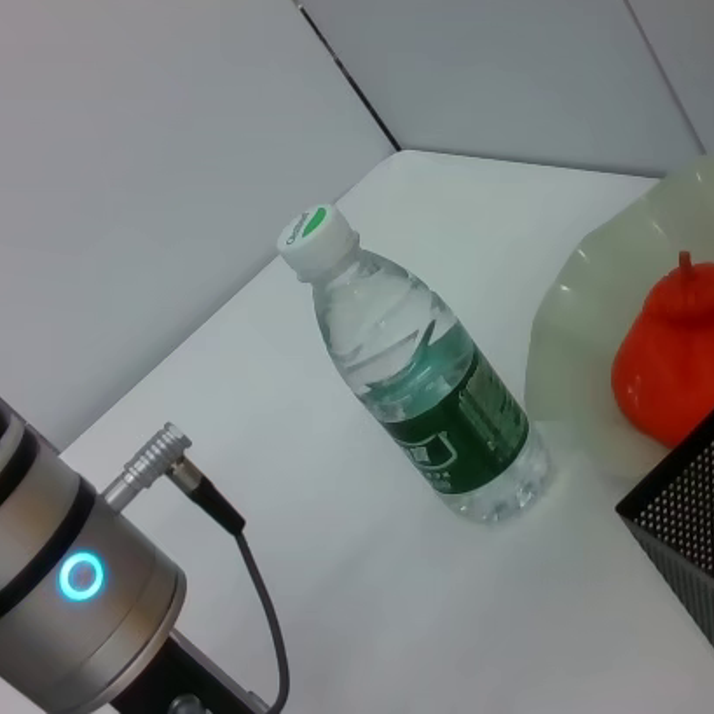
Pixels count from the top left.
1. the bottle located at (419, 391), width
Something like 5.9 cm.
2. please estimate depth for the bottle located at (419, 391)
It's roughly 47.5 cm from the lens.
